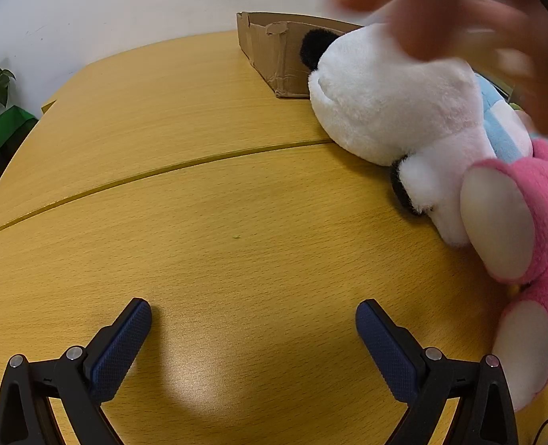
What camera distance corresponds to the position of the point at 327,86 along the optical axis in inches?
5.95

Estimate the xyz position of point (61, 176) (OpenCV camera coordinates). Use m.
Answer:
(-0.200, -0.046, 0.163)

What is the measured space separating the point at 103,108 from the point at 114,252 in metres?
0.252

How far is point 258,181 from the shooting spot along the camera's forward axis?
168 millimetres

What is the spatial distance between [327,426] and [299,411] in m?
0.016

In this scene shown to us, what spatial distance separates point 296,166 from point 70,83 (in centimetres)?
65.1

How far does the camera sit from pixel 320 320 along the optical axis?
11.3 cm

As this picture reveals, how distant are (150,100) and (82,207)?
7.01 inches

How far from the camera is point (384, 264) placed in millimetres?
135

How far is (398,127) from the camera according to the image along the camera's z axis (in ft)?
0.428

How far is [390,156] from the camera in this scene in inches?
6.10

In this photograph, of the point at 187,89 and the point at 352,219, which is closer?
the point at 352,219

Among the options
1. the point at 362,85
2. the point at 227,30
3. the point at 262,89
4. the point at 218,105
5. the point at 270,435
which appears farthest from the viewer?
the point at 227,30

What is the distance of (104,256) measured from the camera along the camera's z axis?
0.123m

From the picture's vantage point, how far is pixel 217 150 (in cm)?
18.7

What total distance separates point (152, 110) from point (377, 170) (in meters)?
0.243

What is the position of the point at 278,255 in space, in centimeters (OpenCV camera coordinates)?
(0.3, 1.8, 13.4)

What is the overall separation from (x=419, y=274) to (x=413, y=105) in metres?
0.101

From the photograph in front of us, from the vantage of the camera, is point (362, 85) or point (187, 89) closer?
point (362, 85)

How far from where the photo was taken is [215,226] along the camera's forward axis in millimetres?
143

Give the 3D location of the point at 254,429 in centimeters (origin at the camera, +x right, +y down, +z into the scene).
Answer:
(-0.6, 9.0, 7.8)

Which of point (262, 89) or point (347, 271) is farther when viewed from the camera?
point (262, 89)

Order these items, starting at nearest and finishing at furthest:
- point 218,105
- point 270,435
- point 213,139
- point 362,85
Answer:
point 270,435, point 362,85, point 213,139, point 218,105
